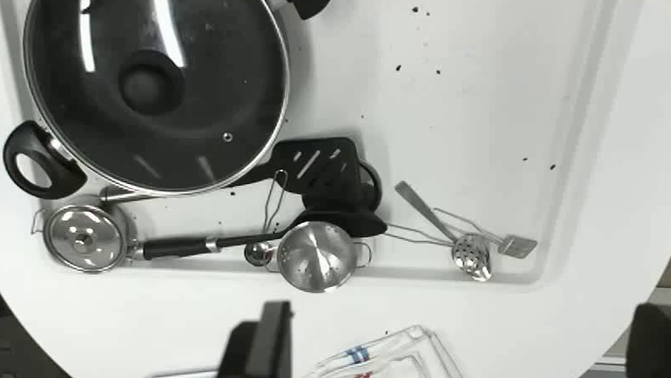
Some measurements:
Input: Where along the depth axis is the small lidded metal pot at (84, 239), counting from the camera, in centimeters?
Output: 74.8 centimeters
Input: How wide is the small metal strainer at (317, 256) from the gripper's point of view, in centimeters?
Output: 9.7 centimeters
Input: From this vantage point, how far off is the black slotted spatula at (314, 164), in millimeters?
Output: 699 millimeters
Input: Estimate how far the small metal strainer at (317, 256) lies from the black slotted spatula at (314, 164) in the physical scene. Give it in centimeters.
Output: 10.9 centimeters
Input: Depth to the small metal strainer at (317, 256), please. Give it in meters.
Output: 0.730 meters
